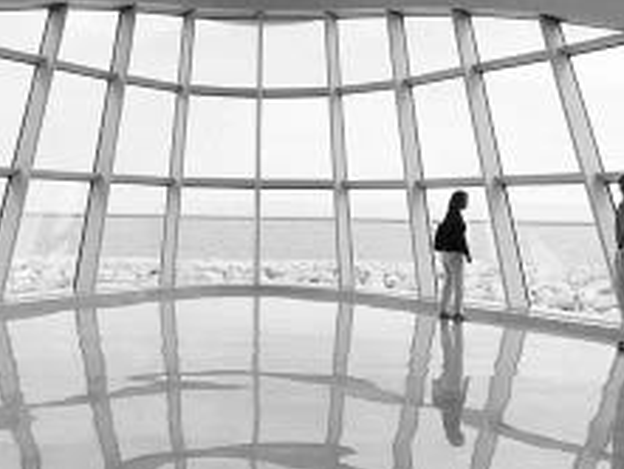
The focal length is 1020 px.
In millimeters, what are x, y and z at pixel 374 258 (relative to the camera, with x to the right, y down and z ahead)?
(916, 365, 15868)

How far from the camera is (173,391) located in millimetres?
6678

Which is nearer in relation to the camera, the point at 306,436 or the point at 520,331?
the point at 306,436

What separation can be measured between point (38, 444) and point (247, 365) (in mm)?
3188

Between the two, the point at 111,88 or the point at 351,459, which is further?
the point at 111,88

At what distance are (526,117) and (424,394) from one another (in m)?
7.21

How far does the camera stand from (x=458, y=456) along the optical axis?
196 inches

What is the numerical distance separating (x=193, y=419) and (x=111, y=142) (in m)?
9.21

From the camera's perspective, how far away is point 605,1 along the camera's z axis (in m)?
10.5

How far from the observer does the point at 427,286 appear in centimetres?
1491

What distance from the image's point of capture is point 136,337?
32.2 feet

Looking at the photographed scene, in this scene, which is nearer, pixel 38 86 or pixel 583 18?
pixel 583 18

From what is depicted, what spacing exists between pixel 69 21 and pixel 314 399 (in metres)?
8.41

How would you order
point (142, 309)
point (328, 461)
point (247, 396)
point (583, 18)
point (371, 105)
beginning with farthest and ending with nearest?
point (371, 105), point (142, 309), point (583, 18), point (247, 396), point (328, 461)

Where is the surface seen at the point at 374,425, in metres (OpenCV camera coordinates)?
(0.33, 1.05, 5.72)

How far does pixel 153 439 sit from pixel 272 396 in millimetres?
1544

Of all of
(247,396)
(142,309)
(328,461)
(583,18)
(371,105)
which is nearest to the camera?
(328,461)

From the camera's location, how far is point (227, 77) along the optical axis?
1531 centimetres

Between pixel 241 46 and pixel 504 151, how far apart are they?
4341 millimetres

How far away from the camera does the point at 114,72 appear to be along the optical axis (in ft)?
45.9

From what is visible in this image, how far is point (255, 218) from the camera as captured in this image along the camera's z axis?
15.7 m

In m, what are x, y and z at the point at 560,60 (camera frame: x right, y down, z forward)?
(2.83, -2.01, 12.02)

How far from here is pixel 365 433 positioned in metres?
5.46
